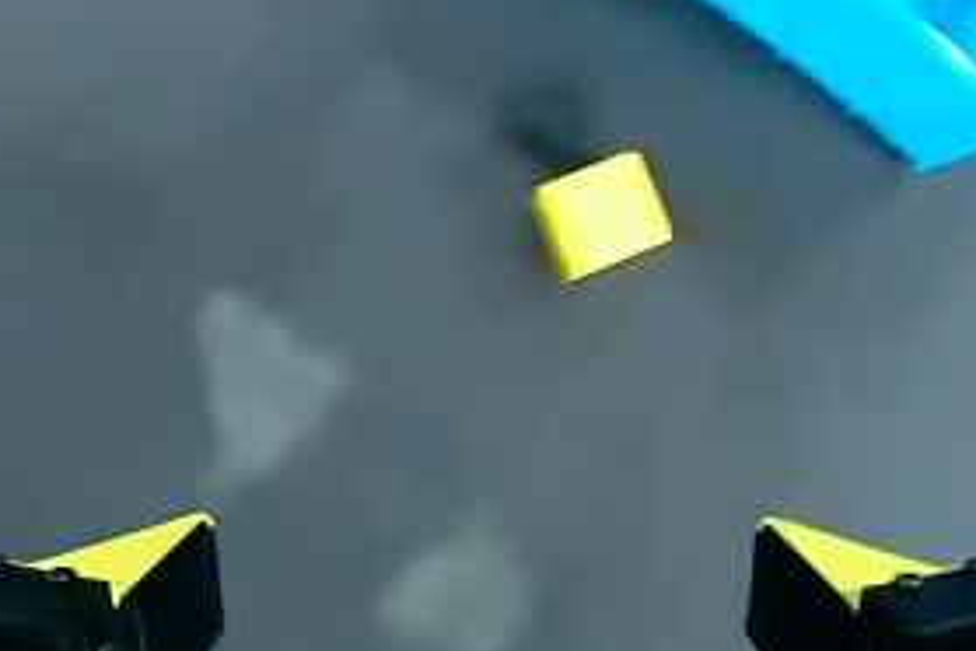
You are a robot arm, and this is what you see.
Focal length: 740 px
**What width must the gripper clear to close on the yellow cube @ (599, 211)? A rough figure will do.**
4cm

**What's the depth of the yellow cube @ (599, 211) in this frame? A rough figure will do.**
22cm

